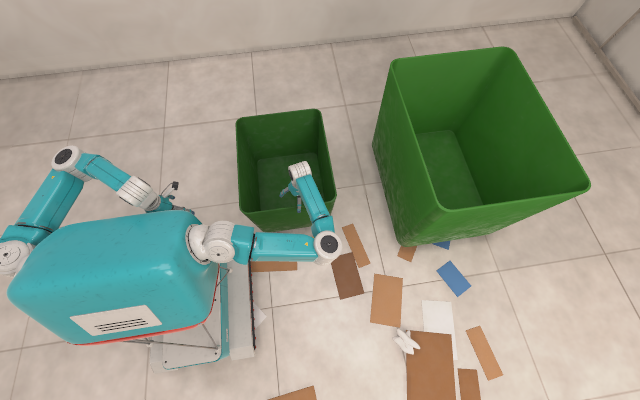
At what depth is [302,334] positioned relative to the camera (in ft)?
4.508

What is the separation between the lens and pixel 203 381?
1.300 meters

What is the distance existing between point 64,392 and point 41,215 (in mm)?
1027

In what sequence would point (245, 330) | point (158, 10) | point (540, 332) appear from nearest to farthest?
1. point (245, 330)
2. point (540, 332)
3. point (158, 10)

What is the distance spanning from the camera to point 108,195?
165.6 cm

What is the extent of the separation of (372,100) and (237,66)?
3.299ft

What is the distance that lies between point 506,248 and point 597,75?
1.570 meters

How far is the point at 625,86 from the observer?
191.5cm

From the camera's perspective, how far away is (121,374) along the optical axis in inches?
51.61

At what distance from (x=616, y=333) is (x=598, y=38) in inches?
81.33

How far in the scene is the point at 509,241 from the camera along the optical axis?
1548 mm

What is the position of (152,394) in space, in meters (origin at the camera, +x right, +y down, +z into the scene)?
(-0.761, 0.883, 1.281)

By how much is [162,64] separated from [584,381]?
10.095 ft

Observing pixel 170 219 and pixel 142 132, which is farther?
pixel 142 132

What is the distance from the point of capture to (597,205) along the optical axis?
162.8 centimetres

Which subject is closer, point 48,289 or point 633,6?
point 48,289

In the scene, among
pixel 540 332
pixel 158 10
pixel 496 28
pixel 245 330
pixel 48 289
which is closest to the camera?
pixel 48 289

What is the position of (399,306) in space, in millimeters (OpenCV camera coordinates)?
(400, 536, 1418)

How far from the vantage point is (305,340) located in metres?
1.364

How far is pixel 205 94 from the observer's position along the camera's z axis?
194.5 centimetres

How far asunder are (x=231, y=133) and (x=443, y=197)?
1365mm

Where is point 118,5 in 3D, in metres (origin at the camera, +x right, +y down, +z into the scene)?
(-1.202, -1.160, 1.683)

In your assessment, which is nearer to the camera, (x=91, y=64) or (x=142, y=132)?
(x=142, y=132)
